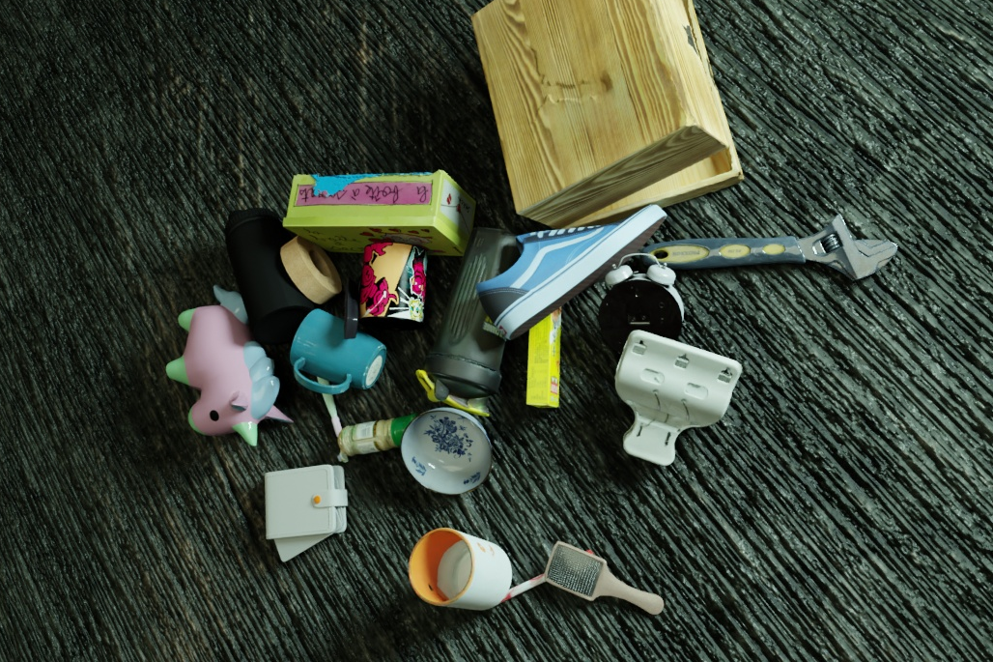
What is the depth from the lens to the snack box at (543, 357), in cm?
106.8
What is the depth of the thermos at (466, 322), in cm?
108.3
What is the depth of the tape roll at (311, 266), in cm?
118.3
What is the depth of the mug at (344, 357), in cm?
113.6
